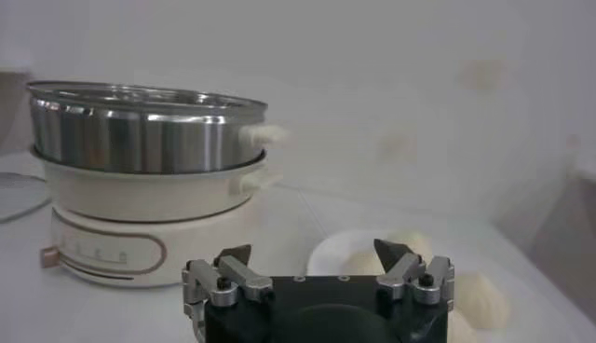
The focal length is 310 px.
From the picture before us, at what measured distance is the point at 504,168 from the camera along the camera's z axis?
68.0cm

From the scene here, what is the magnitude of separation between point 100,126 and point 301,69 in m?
0.508

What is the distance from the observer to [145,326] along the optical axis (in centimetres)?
32.7

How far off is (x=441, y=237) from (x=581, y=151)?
34.7cm

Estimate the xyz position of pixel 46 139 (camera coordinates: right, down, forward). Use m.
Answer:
(-0.269, -0.040, 0.321)

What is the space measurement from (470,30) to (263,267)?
2.059 feet

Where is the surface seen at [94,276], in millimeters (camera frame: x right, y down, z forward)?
(-242, 117, 358)

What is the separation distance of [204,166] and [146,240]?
10.6 centimetres

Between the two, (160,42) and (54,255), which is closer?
(54,255)

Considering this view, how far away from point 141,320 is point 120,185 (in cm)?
15.0

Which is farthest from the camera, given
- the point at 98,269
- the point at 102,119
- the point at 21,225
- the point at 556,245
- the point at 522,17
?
the point at 556,245

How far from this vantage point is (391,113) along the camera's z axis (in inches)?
27.25

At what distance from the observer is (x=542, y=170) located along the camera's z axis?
669mm

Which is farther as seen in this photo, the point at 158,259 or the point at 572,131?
the point at 572,131

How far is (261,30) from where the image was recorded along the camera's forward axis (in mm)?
722

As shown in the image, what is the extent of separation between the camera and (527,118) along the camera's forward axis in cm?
65.1

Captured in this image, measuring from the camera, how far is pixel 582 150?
648mm

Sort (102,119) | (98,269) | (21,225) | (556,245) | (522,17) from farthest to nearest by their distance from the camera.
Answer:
(556,245) → (522,17) → (21,225) → (98,269) → (102,119)

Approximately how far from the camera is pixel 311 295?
15.2cm

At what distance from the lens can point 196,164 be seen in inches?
13.20

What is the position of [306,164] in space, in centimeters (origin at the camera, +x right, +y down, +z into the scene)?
(1.6, -3.1, 74.7)

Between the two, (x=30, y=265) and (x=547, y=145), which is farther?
(x=547, y=145)

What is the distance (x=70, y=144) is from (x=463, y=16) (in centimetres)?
72.1
